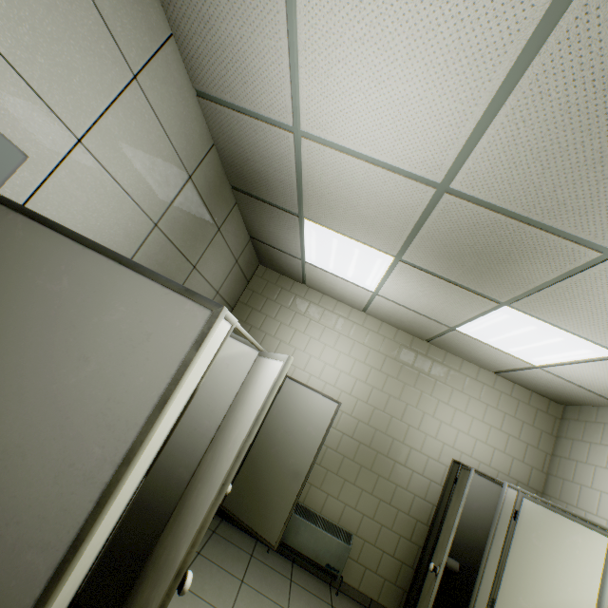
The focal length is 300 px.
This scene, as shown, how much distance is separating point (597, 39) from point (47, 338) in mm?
2150

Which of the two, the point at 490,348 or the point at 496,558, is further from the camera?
the point at 490,348

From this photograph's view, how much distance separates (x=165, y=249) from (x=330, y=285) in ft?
7.50

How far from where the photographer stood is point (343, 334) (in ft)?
14.9

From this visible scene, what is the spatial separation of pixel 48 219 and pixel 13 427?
778 mm

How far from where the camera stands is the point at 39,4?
1.21 m

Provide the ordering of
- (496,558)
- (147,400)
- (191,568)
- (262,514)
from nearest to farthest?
(147,400), (496,558), (191,568), (262,514)

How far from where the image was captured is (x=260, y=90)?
185cm

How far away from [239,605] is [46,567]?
256 cm

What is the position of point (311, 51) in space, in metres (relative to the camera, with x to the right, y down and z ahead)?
(0.04, -1.24, 1.50)

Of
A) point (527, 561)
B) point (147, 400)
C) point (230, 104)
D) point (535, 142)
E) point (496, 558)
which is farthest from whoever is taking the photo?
point (496, 558)

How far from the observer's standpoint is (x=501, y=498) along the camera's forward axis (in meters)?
2.81

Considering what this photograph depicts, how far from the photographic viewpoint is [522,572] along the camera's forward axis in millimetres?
2295

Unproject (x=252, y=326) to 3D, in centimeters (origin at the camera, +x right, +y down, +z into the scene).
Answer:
(-78, 34, 461)

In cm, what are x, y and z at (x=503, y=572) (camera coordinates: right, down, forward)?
(161, 217, 246)

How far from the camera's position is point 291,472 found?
368 centimetres

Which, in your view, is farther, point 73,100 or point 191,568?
point 191,568

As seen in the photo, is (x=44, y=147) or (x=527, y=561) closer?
(x=44, y=147)

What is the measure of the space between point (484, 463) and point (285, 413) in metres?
2.72

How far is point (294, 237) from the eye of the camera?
3.42m

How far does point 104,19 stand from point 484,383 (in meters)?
5.15

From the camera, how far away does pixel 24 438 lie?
99 cm

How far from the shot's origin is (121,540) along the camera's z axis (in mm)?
1836
